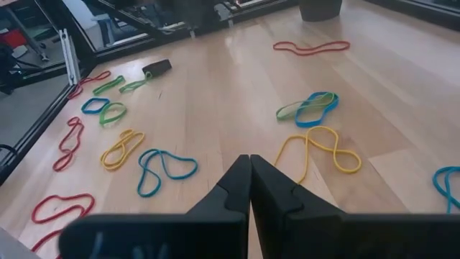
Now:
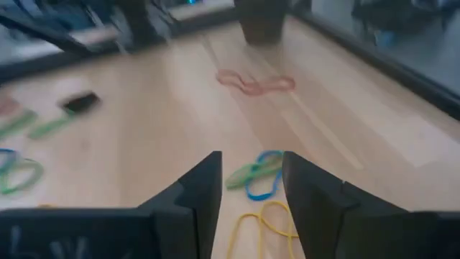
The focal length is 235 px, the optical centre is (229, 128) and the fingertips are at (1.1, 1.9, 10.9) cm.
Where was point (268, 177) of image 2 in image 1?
[317, 109]
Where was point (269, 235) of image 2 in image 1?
[315, 151]
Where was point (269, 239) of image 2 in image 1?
[314, 154]
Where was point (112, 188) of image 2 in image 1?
[180, 119]
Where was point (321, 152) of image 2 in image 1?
[372, 92]
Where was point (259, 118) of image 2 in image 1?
[311, 70]
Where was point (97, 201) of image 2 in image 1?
[167, 127]
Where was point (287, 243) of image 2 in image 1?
[332, 156]
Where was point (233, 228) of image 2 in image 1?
[281, 147]
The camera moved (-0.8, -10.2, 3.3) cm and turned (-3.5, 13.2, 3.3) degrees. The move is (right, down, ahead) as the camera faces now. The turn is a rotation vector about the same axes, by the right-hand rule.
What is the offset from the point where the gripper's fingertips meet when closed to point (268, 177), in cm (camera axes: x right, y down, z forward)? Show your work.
Match in image 1: (317, 109)
Lens distortion: small
Without the rotation = (317, 109) rotated by (3.5, -13.2, -3.3) degrees = (258, 93)
Shift in y = 93 - 177 = -84 px
Pixels from centre = 93 - 128 = -35 px
Depth = (focal length * move down - pixels from centre * move ahead) / shift = (235 * (-10.2) - (-35) * 3.3) / (-84) = (-2397 - (-115.5)) / (-84) = -2281.5 / (-84) = 27.2 cm
Right of the camera = (x - centre x) * depth / focal length = (268 - 229) * 27.2 / 235 = 4.5 cm
Down from the camera = (y - centre y) * depth / focal length = (177 - 128) * 27.2 / 235 = 5.7 cm
From the fingertips = (right, down, depth) - fingertips = (4.5, 5.7, 27.2) - (1.1, 1.9, 10.9) = (3.4, 3.8, 16.3) cm
Would the fingertips close on that exact spot? no
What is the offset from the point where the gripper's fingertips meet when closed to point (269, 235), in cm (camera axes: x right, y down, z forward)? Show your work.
Match in image 1: (315, 151)
Lens distortion: small
Without the rotation = (315, 151) rotated by (3.5, -13.2, -3.3) degrees = (258, 132)
Shift in y = 132 - 235 = -103 px
Pixels from centre = 132 - 128 = 4 px
Depth = (focal length * move down - pixels from centre * move ahead) / shift = (235 * (-10.2) - 4 * 3.3) / (-103) = (-2397 - 13.2) / (-103) = -2410.2 / (-103) = 23.4 cm
Right of the camera ≈ 4.1 cm
Down from the camera ≈ 10.8 cm
From the fingertips = (right, down, depth) - fingertips = (4.1, 10.8, 23.4) - (1.1, 1.9, 10.9) = (3.0, 8.9, 12.5) cm
Would the fingertips close on that exact spot? no
